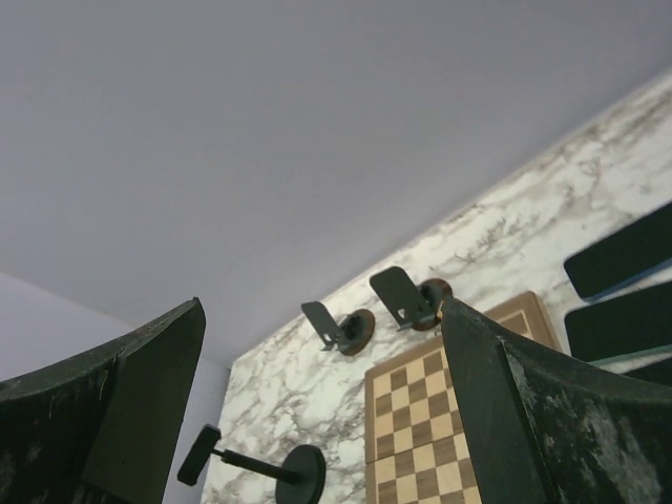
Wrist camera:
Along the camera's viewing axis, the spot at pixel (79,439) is 7.9 centimeters out.
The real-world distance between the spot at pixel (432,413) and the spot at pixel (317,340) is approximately 37.3 centimeters.
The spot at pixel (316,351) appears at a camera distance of 84.2 centimeters.
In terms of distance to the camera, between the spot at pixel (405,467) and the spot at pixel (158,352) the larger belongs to the spot at pixel (405,467).
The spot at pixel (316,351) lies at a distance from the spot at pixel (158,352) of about 74.9 centimeters.
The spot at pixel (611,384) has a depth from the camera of 7.2 centimeters.
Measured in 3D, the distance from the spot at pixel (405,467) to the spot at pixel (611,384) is 50.3 centimeters.
